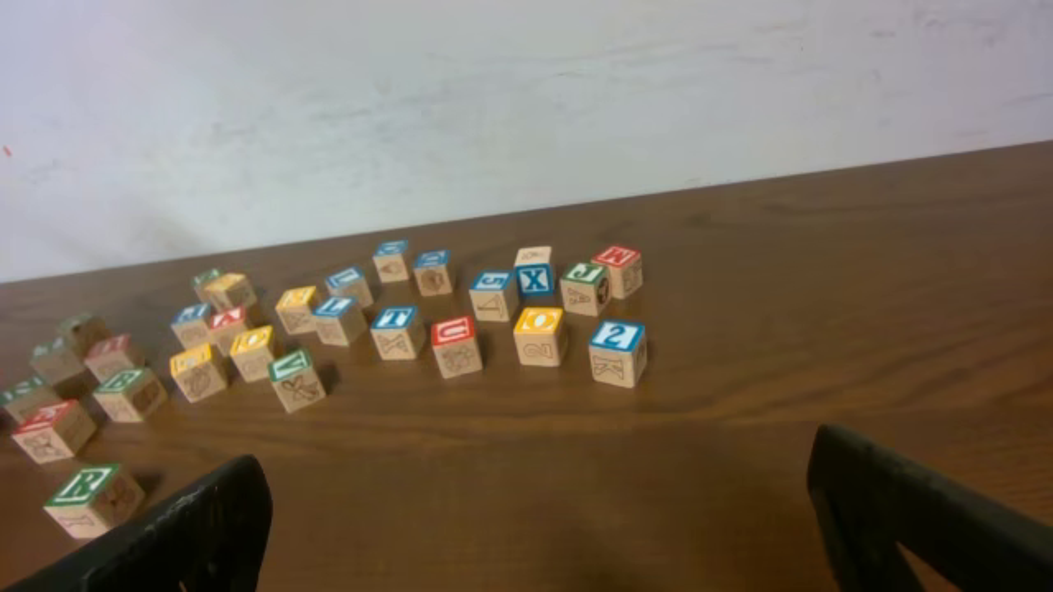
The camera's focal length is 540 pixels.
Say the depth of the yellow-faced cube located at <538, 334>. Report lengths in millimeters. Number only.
367

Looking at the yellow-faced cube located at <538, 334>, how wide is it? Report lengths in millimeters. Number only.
37

